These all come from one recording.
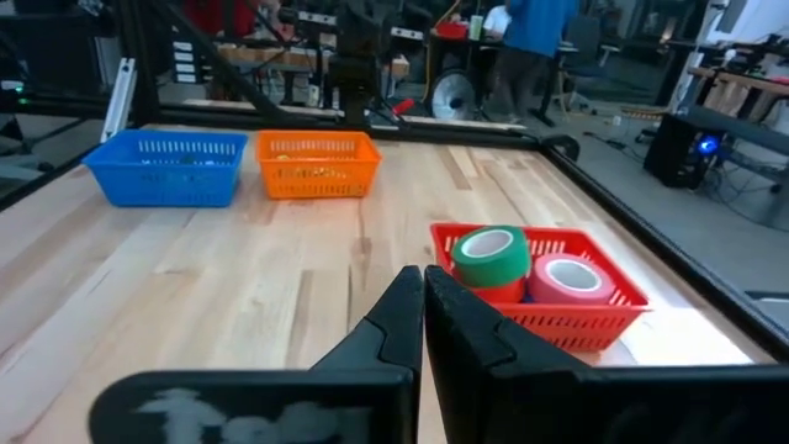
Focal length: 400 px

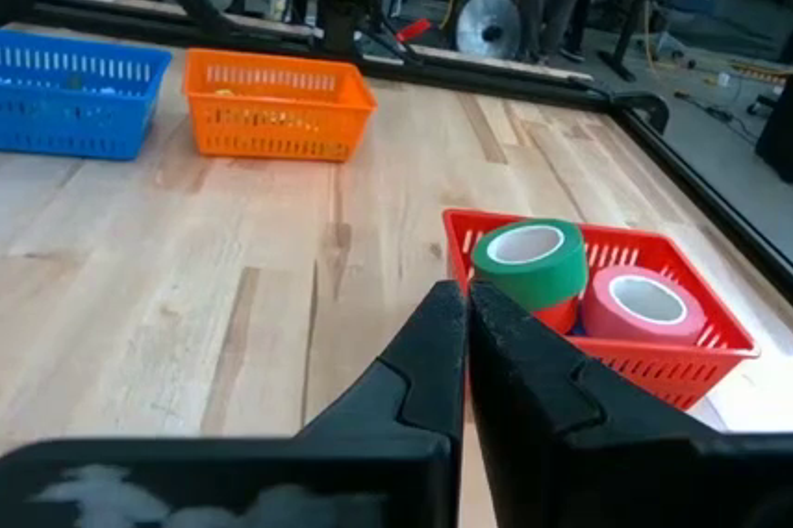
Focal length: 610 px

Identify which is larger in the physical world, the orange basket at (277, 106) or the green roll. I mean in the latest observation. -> orange basket
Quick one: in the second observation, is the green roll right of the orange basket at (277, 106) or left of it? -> right
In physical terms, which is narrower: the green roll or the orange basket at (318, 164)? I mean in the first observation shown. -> green roll
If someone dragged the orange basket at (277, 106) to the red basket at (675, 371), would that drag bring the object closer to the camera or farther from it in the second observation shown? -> closer
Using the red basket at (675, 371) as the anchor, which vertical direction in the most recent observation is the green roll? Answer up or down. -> up
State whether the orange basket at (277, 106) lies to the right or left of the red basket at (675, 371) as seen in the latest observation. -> left
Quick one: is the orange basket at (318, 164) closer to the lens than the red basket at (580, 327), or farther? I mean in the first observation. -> farther
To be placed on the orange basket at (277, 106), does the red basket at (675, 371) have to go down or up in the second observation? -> up
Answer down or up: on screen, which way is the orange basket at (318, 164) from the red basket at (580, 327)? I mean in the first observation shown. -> up
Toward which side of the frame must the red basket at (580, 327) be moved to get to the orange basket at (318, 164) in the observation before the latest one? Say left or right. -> left
